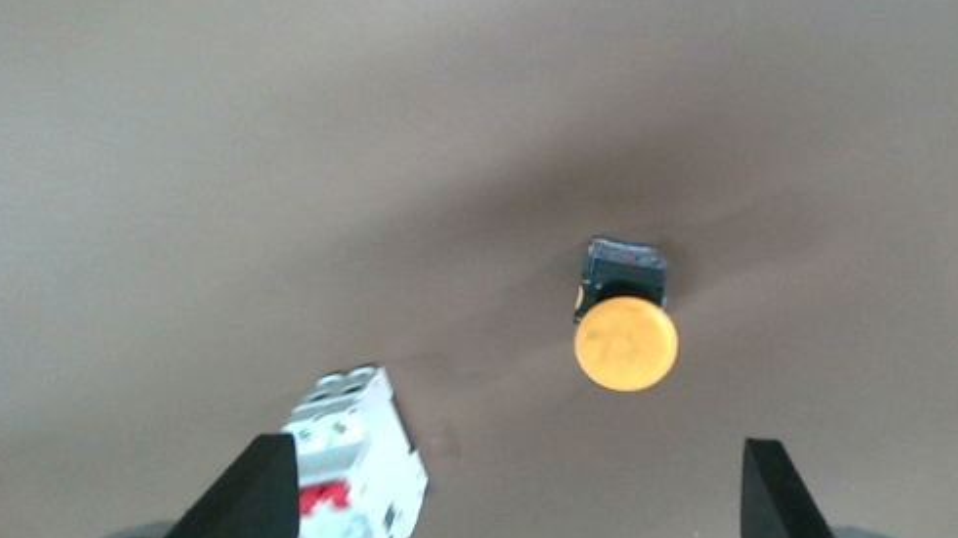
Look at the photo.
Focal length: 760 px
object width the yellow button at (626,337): 3.9 centimetres
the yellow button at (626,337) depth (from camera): 28.8 centimetres
